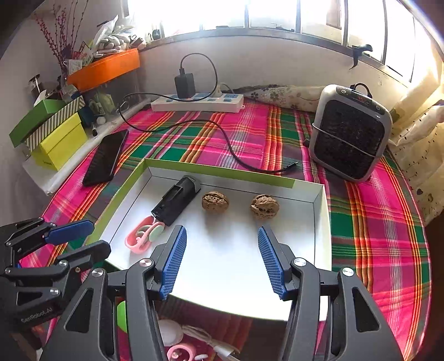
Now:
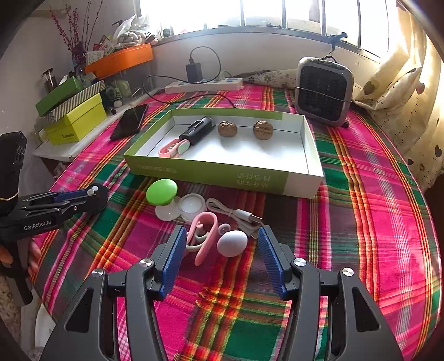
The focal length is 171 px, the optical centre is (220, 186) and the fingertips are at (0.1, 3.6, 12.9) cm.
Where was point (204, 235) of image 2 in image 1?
out of view
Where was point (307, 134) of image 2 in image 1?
[322, 215]
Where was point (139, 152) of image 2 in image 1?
[104, 234]
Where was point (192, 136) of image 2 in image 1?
[167, 215]
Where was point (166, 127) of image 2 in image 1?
[139, 184]
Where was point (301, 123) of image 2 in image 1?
[317, 194]
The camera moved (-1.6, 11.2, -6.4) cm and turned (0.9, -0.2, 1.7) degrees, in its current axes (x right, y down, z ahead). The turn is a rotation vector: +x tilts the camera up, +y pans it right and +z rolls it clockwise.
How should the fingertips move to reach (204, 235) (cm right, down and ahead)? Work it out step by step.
In image 1: out of view, so can't triangulate
Estimated depth ≈ 14.3 cm
Right of the camera = (x − centre x) × depth ÷ focal length = (204 − 220) × 14.3 ÷ 171 = -1.3 cm
Down from the camera = (y − centre y) × depth ÷ focal length = (235 − 186) × 14.3 ÷ 171 = 4.1 cm
Offset = (right, down, depth) − fingertips = (-1.3, 4.1, 14.3) − (0.1, 3.6, 12.9) = (-1.4, 0.5, 1.4) cm
Between the fingers? maybe
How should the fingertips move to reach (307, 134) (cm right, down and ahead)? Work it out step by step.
In image 1: (322, 215)
Lens distortion: too large to triangulate
Estimated depth ≈ 21.6 cm
Right of the camera ≈ 12.5 cm
Down from the camera ≈ -7.5 cm
Offset = (right, down, depth) − fingertips = (12.5, -7.5, 21.6) − (0.1, 3.6, 12.9) = (12.4, -11.1, 8.7) cm
Between the fingers? no
